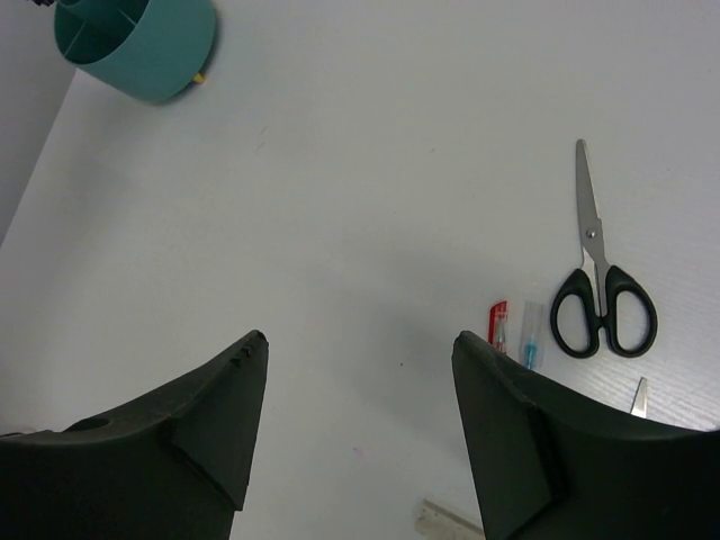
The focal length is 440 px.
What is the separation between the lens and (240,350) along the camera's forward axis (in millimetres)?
123

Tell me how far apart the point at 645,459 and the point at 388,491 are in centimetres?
32.7

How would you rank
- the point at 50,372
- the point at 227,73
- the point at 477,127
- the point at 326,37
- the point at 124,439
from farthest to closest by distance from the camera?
the point at 50,372 > the point at 227,73 > the point at 326,37 > the point at 477,127 > the point at 124,439

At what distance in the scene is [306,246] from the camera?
40.3 centimetres

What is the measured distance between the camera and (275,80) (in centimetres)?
44.8

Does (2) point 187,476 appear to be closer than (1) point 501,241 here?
Yes

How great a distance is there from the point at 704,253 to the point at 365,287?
23.8 cm

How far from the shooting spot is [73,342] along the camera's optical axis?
51.1cm

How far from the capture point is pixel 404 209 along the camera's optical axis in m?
0.370

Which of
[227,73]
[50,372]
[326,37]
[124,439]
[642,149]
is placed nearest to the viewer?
[124,439]

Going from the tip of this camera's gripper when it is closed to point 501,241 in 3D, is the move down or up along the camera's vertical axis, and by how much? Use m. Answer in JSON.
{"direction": "up", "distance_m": 0.047}

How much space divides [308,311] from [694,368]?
0.283 m

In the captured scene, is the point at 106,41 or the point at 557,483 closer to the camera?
the point at 557,483

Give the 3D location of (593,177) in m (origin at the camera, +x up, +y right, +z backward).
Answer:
(0.069, 0.163, -0.314)

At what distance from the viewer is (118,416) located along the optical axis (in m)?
0.078

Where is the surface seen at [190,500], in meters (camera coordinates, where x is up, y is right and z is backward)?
(-0.043, -0.033, -0.083)

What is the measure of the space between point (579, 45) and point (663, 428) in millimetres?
345

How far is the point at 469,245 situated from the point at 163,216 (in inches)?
13.17

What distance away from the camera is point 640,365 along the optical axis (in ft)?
0.938

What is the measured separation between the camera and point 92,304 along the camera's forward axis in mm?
508

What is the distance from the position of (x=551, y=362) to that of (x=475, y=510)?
0.389 feet

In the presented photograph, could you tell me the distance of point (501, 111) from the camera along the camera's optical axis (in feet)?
1.144

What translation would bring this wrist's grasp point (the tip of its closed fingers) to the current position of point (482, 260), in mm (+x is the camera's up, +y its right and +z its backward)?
(33, 91, -189)

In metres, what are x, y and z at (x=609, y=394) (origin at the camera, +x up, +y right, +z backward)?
(-0.080, 0.161, -0.291)

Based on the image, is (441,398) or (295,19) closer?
(441,398)

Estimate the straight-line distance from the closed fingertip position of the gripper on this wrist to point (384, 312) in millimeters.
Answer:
215

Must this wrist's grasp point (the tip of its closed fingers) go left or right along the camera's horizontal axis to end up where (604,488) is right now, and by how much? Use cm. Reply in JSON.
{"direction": "right", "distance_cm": 3.3}
